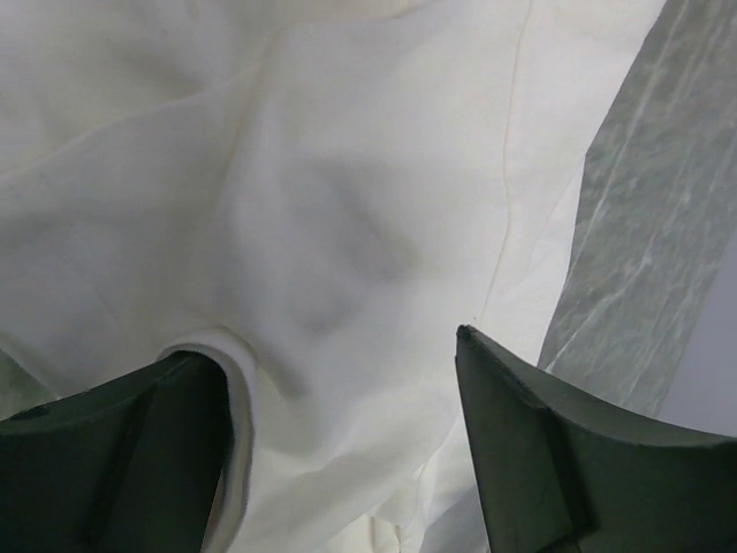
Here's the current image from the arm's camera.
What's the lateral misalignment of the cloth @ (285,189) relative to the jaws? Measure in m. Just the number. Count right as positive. -0.019
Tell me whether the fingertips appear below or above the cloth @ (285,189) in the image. below
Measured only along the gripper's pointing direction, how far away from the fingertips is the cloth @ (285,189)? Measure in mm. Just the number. 25
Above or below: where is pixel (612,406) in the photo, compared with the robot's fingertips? below
